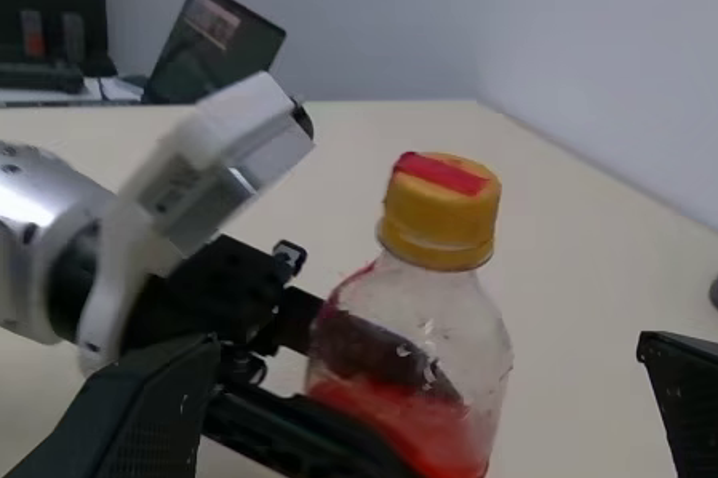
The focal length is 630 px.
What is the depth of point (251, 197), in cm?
16.0
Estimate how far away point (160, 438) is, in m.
0.077
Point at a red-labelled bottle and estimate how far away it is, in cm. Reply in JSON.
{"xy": [411, 352], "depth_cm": 17.3}
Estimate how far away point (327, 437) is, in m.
0.179
